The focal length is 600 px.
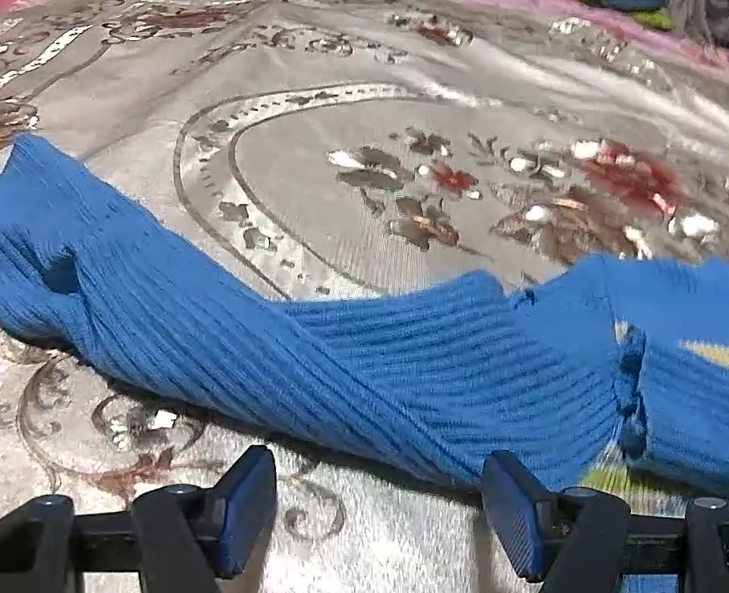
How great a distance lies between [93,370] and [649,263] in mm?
265

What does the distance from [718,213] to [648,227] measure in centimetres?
9.6

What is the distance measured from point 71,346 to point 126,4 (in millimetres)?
586

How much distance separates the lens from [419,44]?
21.68 inches

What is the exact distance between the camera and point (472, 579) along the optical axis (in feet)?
0.515

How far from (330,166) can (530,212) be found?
11.9 cm

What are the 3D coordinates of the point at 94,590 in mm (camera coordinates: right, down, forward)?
(-73, 77, 134)

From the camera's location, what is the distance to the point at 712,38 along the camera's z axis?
161.5 centimetres

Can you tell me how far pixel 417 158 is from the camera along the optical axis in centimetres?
36.3

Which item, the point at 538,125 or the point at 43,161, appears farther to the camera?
the point at 538,125

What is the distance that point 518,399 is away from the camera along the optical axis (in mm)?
202

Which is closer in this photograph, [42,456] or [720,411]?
[42,456]

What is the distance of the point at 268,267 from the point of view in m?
0.249

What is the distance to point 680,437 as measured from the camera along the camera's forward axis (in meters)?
0.179

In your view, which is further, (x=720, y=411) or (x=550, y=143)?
(x=550, y=143)

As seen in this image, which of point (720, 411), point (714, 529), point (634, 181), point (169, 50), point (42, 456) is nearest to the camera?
point (714, 529)

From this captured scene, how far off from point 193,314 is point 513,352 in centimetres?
11.1

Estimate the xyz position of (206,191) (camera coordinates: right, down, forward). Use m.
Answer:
(-0.078, -0.052, 0.287)

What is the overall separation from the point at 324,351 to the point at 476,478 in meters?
0.059

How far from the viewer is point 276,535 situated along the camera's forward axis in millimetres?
157

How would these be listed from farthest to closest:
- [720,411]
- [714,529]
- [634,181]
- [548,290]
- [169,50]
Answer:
[169,50] → [634,181] → [548,290] → [720,411] → [714,529]

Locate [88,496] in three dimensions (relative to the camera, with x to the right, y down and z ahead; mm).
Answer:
(-82, 58, 157)

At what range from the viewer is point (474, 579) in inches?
6.19
